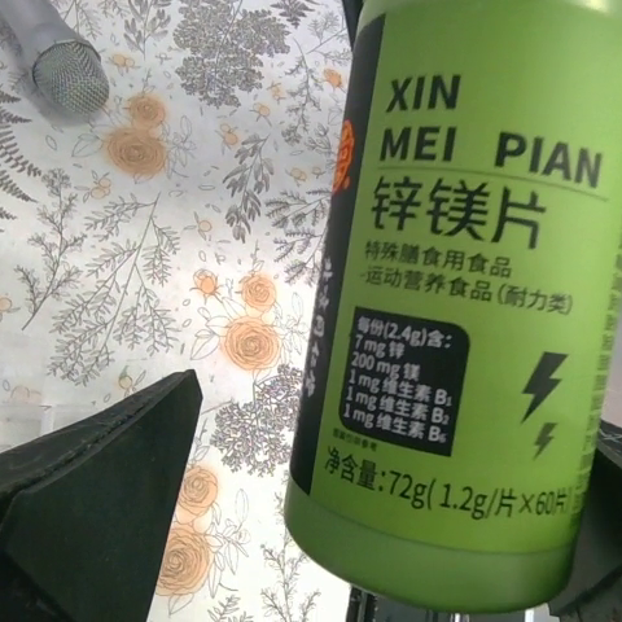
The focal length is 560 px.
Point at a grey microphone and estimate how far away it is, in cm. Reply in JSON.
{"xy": [60, 55], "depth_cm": 37.6}
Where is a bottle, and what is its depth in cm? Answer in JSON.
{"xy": [495, 130], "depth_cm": 7.1}
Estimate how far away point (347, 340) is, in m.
0.079
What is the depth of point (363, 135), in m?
0.080
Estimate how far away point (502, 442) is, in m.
0.072
